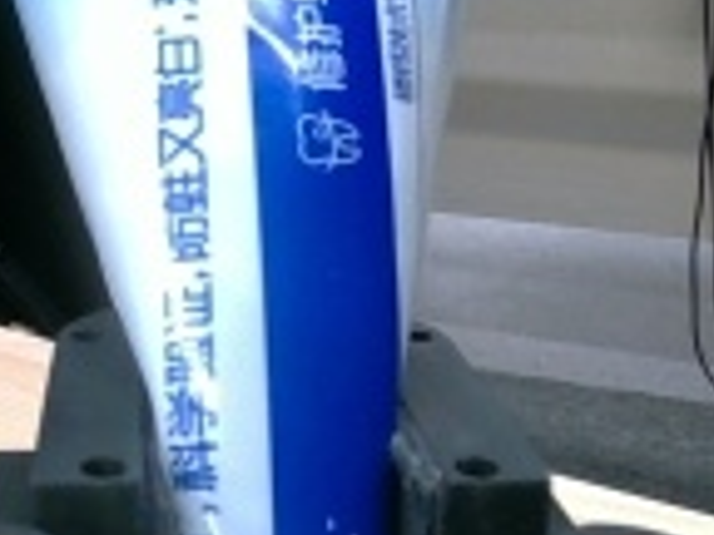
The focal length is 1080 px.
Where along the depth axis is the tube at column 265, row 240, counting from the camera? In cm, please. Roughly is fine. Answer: The picture puts the tube at column 265, row 240 at a depth of 8 cm.
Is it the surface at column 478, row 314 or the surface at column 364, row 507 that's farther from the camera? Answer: Given the surface at column 478, row 314 and the surface at column 364, row 507, the farther one from the lens is the surface at column 478, row 314.
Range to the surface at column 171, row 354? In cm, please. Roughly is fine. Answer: The camera's distance to the surface at column 171, row 354 comes out to 8 cm.
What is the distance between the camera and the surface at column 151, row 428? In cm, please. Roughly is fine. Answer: The range from the camera to the surface at column 151, row 428 is 9 cm.
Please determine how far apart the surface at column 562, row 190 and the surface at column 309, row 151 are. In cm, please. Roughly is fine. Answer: The segment joining the surface at column 562, row 190 and the surface at column 309, row 151 has a length of 148 cm.
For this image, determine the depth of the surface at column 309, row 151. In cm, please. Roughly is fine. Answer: Looking through the camera, the surface at column 309, row 151 is about 8 cm away.
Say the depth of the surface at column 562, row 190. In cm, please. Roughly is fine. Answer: The z-distance from the camera to the surface at column 562, row 190 is 153 cm.
